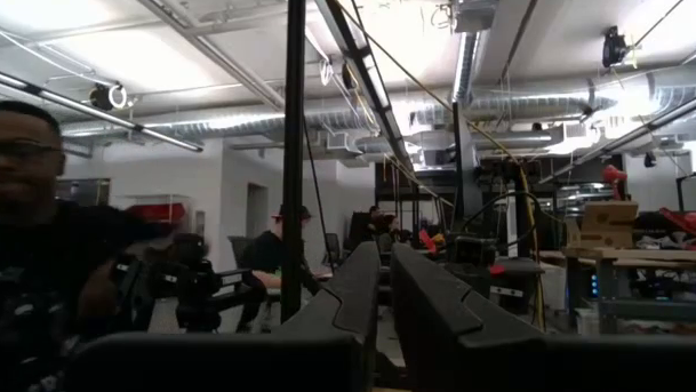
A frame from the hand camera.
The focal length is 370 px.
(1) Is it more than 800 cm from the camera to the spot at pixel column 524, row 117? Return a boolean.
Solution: False
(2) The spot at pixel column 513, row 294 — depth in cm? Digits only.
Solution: 62
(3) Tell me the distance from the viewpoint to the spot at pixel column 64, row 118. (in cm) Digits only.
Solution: 403
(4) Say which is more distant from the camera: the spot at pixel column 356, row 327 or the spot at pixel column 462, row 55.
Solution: spot at pixel column 462, row 55
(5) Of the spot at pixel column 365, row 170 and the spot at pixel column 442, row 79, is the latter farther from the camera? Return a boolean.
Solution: False
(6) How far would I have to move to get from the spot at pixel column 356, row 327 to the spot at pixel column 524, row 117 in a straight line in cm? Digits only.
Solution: 416
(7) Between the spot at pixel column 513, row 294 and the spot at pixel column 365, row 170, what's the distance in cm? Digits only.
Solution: 410
